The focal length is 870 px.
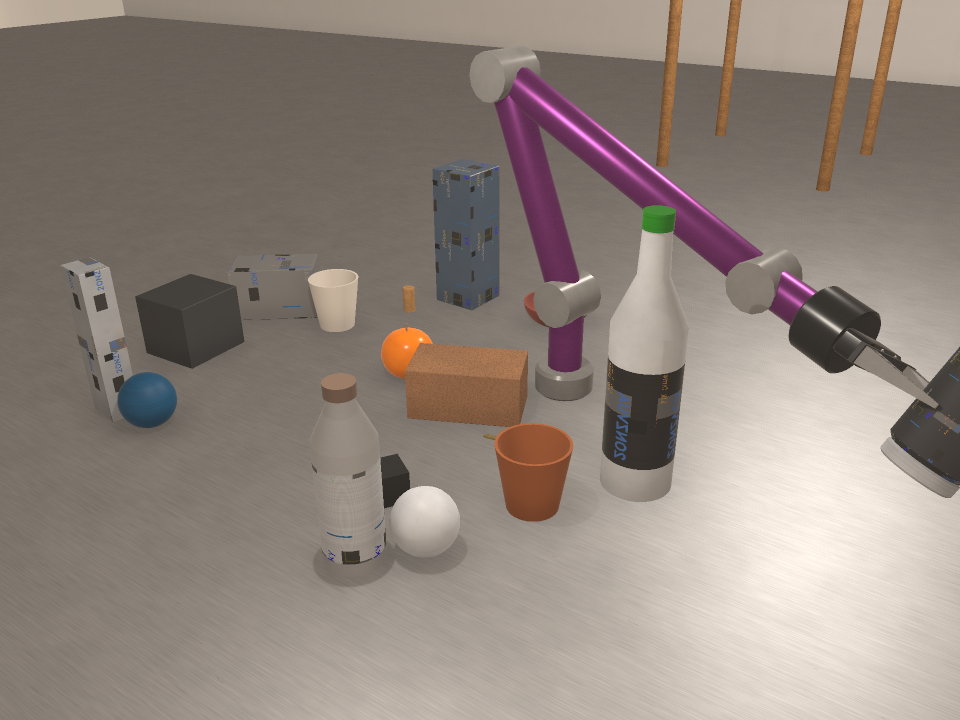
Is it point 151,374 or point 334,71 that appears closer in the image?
point 151,374

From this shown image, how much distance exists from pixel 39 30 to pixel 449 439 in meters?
4.797

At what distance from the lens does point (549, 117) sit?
973 millimetres

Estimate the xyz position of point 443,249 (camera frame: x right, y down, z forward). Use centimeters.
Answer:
(-5.6, -16.9, 132.5)

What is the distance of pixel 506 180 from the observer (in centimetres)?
198.8

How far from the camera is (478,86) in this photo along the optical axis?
1.003 m

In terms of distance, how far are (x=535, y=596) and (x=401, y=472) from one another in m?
0.195

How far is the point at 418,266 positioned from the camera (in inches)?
59.34

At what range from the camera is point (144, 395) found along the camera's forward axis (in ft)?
3.280

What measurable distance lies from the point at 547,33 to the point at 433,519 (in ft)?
11.222

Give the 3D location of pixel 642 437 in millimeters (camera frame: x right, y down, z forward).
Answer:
(162, 77, 863)

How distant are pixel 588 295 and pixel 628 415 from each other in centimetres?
22.8

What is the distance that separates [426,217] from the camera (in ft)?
5.743

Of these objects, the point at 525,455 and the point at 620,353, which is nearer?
the point at 620,353

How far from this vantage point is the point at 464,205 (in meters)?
1.267

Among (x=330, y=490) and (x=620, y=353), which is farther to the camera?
(x=620, y=353)

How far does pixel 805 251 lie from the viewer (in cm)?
155.7

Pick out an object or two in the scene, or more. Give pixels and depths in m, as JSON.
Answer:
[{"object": "cylinder", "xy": [409, 298], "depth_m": 1.321}, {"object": "box", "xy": [274, 285], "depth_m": 1.290}]
